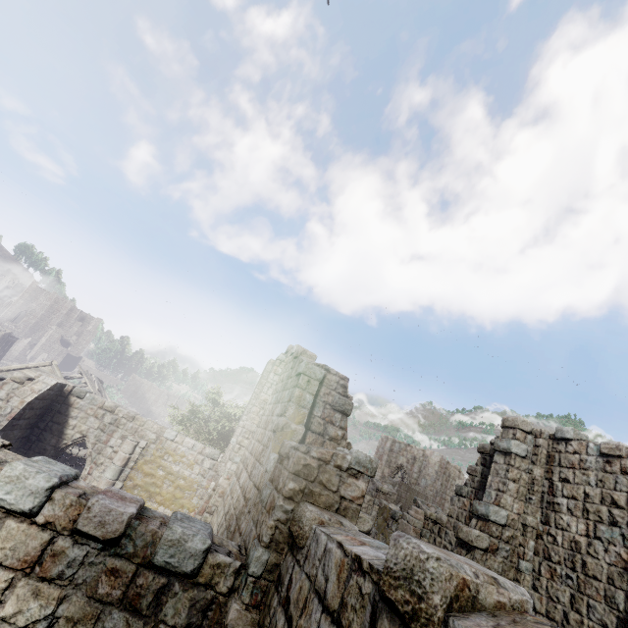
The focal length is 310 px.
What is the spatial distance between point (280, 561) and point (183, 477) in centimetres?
1481

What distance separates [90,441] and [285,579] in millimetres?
16588

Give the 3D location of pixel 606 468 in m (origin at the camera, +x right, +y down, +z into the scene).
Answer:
(8.90, 4.70, 9.54)

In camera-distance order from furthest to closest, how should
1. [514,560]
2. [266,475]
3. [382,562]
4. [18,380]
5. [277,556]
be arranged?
[18,380], [514,560], [266,475], [277,556], [382,562]

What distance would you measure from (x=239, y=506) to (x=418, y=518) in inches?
399

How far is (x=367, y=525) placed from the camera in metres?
9.32

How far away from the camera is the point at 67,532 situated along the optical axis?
4137mm

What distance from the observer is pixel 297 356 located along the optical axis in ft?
40.1

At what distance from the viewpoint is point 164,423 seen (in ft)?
199

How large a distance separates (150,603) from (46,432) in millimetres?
16102

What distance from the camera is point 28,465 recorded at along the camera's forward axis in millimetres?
4262

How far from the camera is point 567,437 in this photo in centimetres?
1092

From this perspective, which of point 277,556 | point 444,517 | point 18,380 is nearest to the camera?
point 277,556

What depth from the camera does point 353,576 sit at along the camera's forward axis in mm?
2781

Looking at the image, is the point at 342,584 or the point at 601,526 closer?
the point at 342,584

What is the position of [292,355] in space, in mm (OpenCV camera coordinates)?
(-921, 1821, 13711)

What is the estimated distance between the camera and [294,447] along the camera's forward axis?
17.3ft

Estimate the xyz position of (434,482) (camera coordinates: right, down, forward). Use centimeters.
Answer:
(971, 1359, 2536)

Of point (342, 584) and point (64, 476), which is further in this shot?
point (64, 476)

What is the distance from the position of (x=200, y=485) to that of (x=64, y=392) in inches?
335

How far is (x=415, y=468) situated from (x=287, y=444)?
2571cm

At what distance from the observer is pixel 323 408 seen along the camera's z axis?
32.5 feet

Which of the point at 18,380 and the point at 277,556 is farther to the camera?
the point at 18,380
